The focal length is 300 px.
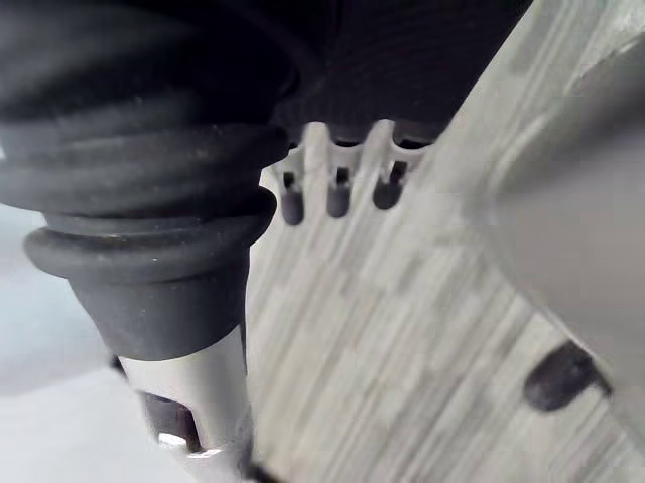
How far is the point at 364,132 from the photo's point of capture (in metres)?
0.103

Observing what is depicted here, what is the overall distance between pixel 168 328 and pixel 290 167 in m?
0.100

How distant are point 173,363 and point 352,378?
1.870 feet

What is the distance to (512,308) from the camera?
477 millimetres

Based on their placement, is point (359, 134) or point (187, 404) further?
point (359, 134)

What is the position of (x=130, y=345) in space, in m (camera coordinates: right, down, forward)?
(-0.037, 0.019, 0.062)

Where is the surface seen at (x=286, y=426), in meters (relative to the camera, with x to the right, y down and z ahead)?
(-0.056, 0.369, 0.643)

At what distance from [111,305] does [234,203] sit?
3.0cm

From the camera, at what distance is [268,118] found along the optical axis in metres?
0.061

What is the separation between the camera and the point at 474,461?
503 mm

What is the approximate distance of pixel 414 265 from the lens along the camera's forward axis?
53.0 centimetres

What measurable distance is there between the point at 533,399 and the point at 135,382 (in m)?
0.592

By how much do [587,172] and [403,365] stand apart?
0.437 m

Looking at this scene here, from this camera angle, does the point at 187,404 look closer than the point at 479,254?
Yes

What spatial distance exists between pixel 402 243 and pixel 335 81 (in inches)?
19.19

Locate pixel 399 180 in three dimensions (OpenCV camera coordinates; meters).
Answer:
(0.044, -0.037, 0.156)

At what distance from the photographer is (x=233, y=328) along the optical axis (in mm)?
71

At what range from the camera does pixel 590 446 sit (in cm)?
44.0

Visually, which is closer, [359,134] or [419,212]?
[359,134]

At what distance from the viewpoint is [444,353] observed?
51.5 centimetres

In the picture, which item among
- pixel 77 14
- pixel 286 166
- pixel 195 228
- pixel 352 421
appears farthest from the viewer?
pixel 352 421

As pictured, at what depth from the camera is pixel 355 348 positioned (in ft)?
1.889

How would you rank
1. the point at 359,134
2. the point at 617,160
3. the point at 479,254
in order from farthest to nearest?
1. the point at 479,254
2. the point at 617,160
3. the point at 359,134
